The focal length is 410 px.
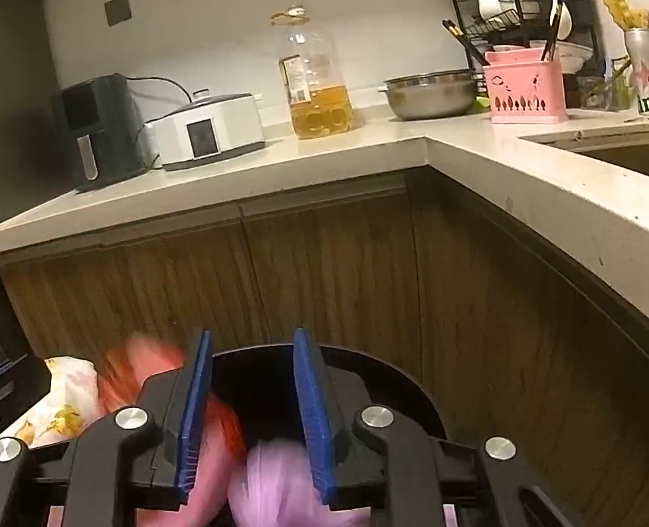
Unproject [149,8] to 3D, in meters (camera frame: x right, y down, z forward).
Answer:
(-0.515, -0.798, 1.011)

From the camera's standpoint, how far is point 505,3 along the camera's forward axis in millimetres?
778

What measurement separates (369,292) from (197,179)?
1.225 feet

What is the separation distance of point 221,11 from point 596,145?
105.9 centimetres

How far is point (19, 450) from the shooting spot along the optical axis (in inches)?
2.35

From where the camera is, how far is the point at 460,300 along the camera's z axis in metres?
0.690

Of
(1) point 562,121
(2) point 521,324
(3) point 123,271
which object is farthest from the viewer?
(3) point 123,271

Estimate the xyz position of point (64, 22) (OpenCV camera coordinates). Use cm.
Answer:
(-84.0, -81.7, 99.3)

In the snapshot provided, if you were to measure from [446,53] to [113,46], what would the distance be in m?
1.054

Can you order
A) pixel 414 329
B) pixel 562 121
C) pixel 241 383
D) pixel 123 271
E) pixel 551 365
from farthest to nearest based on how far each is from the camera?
pixel 414 329 > pixel 123 271 > pixel 562 121 > pixel 551 365 > pixel 241 383

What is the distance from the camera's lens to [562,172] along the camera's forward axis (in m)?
0.303

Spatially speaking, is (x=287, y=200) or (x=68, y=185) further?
(x=68, y=185)

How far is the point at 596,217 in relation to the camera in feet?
0.729

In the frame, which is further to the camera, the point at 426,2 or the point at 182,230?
the point at 426,2

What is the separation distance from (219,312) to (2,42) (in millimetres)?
992

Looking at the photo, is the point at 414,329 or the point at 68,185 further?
the point at 68,185

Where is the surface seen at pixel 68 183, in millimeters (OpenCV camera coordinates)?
(-803, -252, 1096)

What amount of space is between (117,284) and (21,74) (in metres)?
0.769

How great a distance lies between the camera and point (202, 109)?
2.804ft

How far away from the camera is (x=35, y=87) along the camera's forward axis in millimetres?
942

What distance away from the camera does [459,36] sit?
67.6 centimetres

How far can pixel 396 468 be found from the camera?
0.240ft

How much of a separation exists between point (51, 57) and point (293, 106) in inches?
34.38
